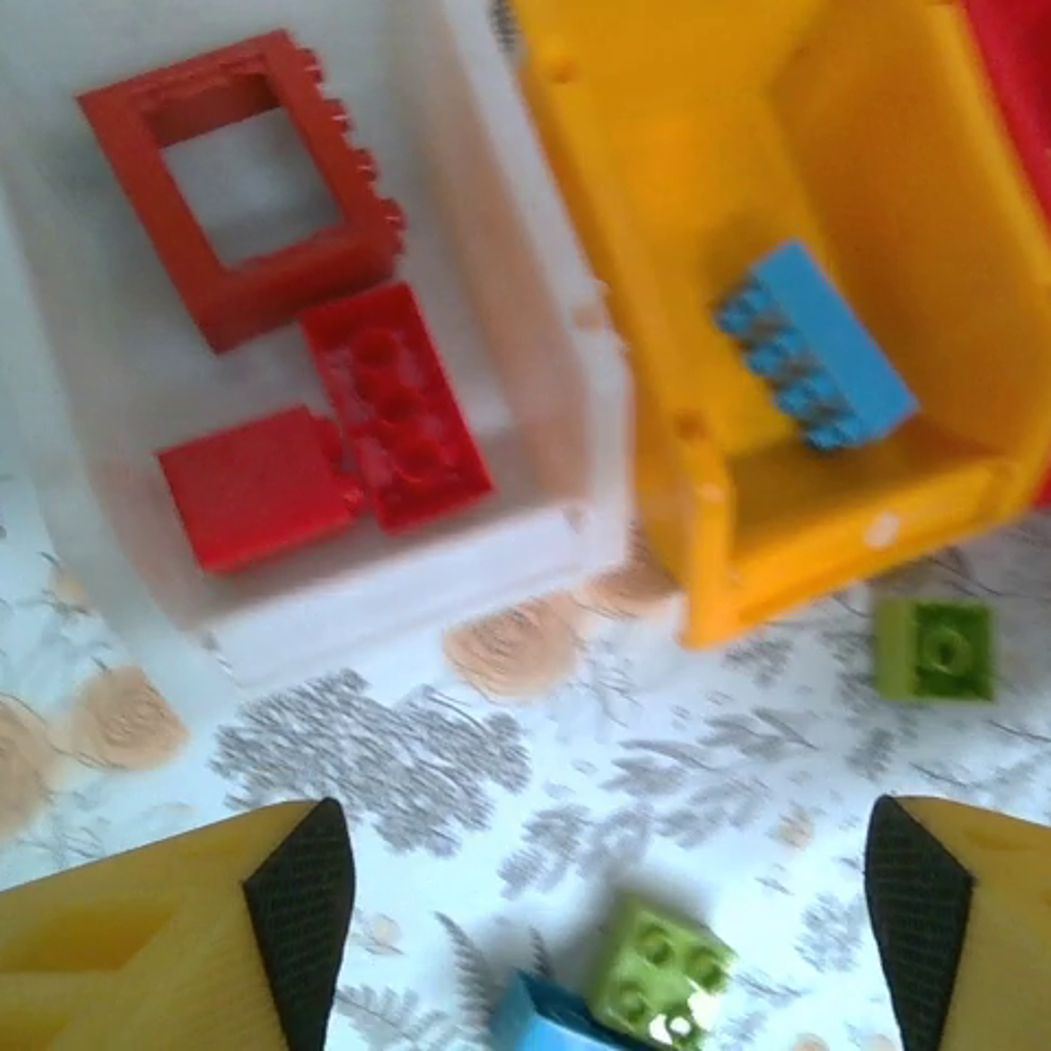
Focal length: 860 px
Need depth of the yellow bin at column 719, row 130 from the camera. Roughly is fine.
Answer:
0.29 meters
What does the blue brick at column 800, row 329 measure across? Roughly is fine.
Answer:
0.03 meters
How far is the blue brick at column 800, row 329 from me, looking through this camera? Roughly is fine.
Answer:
0.25 meters
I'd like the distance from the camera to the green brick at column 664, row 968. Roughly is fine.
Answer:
0.23 meters
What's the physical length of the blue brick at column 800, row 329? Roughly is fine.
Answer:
0.06 meters
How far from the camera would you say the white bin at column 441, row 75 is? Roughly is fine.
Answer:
0.21 meters
